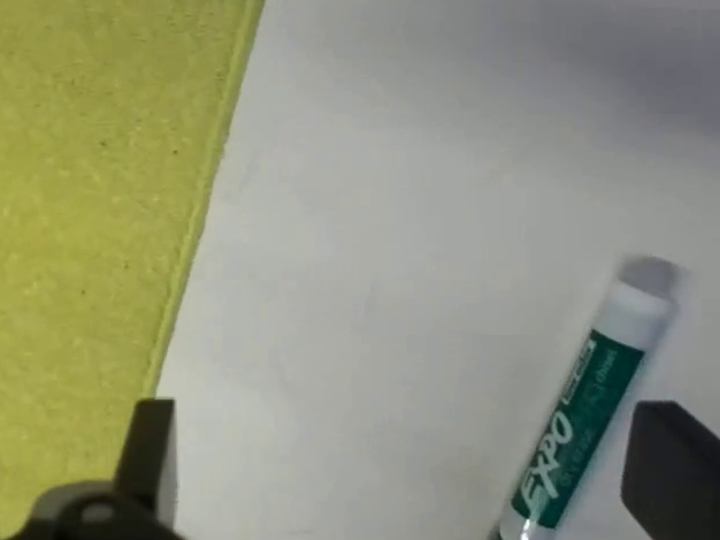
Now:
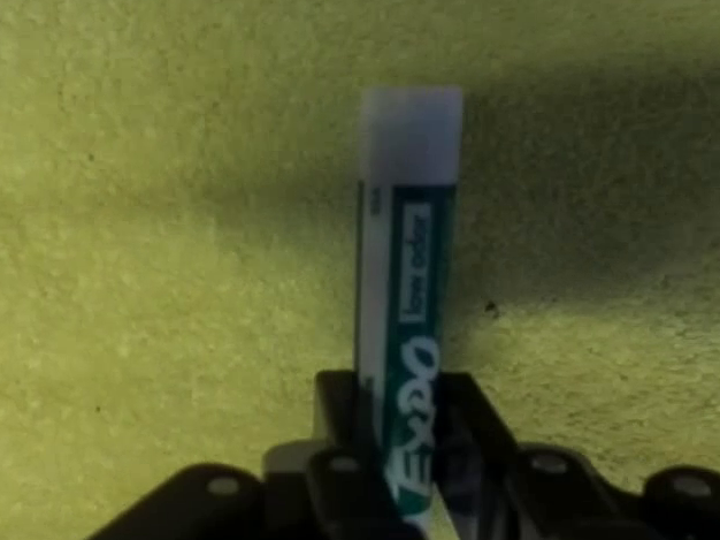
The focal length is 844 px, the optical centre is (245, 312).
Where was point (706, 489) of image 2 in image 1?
on the gripper
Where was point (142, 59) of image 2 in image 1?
out of view
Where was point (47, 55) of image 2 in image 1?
out of view
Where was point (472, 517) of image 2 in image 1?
on the gripper
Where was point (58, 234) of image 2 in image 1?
out of view
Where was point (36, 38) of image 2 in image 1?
out of view
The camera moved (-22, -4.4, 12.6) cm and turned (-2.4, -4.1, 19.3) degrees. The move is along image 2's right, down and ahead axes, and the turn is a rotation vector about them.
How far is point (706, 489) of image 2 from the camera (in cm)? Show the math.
Same point in image 1: it moves with the camera, so can't triangulate
Depth ≈ 11.9 cm
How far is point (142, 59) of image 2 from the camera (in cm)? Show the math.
Same point in image 1: out of view, so can't triangulate
Depth ≈ 18.2 cm
